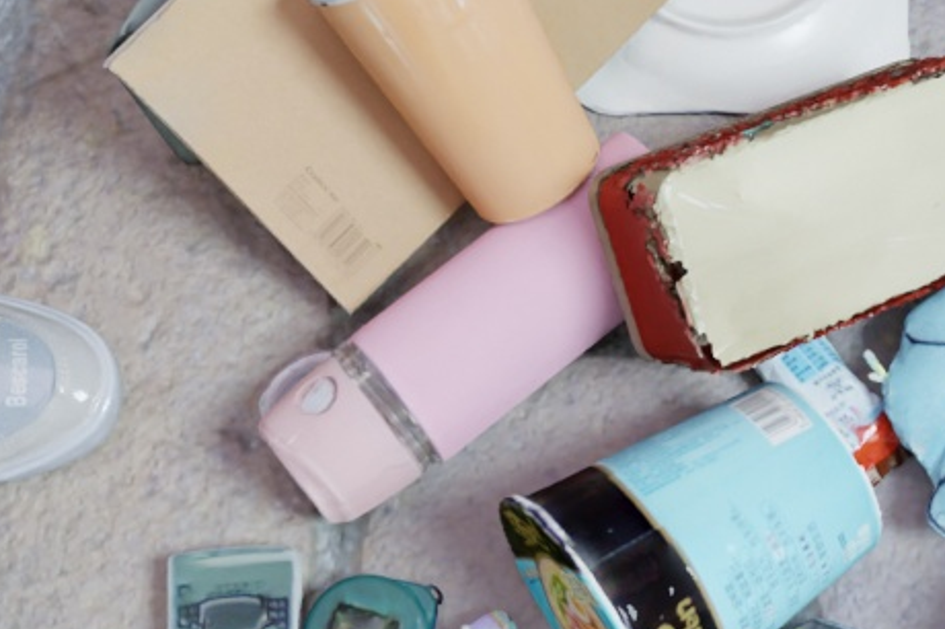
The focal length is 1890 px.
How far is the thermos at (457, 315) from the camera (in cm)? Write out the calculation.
Opposite edges: (256, 423), (644, 149)
Actual span parallel to the image plane ≈ 20.0 cm
Apparent span = √((644 − 256)² + (423 − 149)²) = 475 px
Depth = focal length × actual span ÷ apparent span = 1890 × 20.0 ÷ 475 = 79.6 cm
